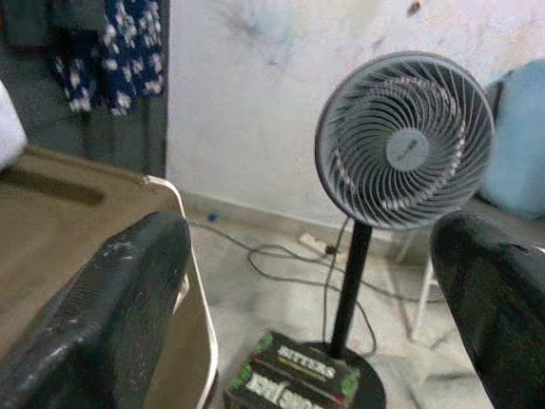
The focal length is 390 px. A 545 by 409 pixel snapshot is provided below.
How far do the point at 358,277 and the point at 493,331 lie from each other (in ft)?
2.390

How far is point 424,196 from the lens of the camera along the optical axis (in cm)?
58.5

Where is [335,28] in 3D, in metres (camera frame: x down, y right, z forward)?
(-0.525, 0.186, 1.150)

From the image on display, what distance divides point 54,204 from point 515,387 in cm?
29.9

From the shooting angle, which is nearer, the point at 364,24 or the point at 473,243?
the point at 473,243

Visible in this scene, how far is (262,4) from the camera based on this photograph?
1.154 metres

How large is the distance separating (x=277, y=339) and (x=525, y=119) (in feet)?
2.947

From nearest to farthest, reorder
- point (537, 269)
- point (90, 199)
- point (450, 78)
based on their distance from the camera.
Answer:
point (537, 269) → point (90, 199) → point (450, 78)

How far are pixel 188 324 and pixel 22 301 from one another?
15.3cm

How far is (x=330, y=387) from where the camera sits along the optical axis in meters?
0.775

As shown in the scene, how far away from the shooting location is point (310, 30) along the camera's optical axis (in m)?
1.163

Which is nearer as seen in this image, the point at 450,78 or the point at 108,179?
the point at 108,179

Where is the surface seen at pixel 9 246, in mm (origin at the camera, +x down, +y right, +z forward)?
(26, -162, 244)

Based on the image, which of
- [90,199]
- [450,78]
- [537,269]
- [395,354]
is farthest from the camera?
[395,354]

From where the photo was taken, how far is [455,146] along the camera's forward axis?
1.853ft

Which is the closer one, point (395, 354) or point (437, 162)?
point (437, 162)

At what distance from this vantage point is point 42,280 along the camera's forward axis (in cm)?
20.5

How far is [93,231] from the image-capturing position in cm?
24.5

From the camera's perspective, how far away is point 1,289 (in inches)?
8.07

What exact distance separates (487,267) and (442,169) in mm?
550

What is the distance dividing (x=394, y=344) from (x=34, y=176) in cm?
101.9

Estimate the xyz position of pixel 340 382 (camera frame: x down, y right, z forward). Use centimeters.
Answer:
(36.7, 14.0, 78.2)

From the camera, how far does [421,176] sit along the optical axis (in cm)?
57.5
